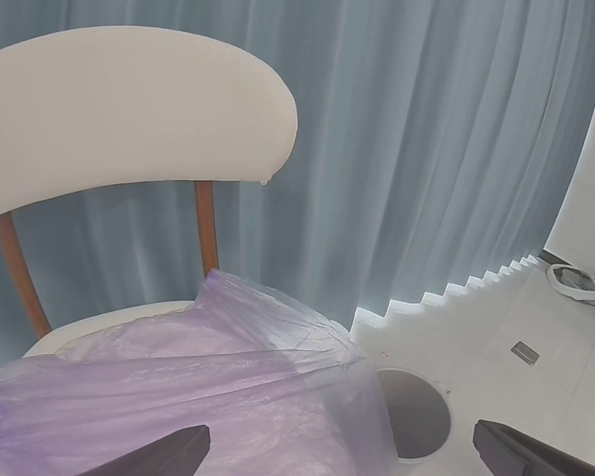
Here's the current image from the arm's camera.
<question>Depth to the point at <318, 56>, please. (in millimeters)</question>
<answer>525mm</answer>
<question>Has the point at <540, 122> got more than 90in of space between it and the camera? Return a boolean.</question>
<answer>False</answer>
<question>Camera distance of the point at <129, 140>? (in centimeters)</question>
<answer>32.3cm</answer>
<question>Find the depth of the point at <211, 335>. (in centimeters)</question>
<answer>32.3cm</answer>
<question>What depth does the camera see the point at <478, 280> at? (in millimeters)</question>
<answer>1483mm</answer>
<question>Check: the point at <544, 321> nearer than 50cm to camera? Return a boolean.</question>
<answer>False</answer>
